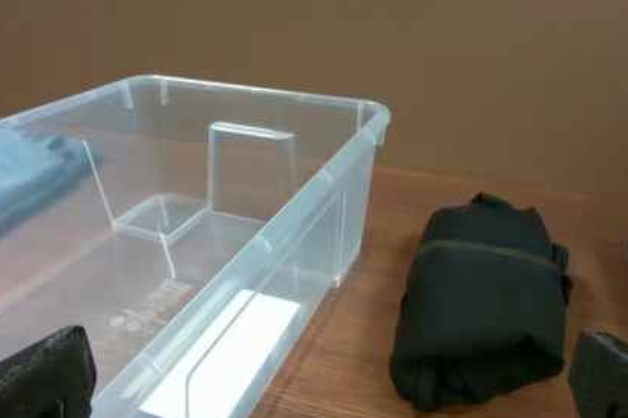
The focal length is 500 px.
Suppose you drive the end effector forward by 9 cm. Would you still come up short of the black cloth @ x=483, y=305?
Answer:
yes
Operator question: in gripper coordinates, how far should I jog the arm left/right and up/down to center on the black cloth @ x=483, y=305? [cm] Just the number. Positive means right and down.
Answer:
8.8, 14.0
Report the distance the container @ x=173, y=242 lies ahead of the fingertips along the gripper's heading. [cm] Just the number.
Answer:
32.6
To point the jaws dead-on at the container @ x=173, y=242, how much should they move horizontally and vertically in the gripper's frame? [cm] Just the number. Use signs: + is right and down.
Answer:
-16.4, 18.5
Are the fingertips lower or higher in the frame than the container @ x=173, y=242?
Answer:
lower
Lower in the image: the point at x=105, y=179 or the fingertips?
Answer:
the fingertips
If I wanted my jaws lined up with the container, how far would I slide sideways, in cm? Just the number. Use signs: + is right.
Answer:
-16.4
